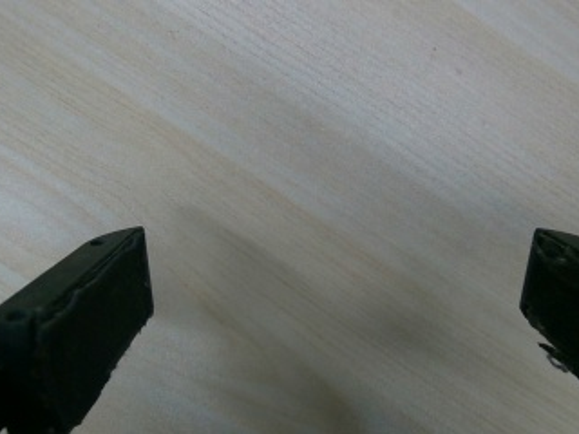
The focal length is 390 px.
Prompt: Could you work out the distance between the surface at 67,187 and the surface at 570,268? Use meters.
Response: It's about 0.131m.

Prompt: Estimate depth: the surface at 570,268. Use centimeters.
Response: 7.4cm, roughly.

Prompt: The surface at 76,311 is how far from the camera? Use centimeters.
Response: Estimated at 6.3cm.

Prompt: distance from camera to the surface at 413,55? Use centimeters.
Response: Roughly 12.3cm.

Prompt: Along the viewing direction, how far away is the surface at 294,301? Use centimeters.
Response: I'd estimate 12.1cm.

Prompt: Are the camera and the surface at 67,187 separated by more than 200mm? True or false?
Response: false

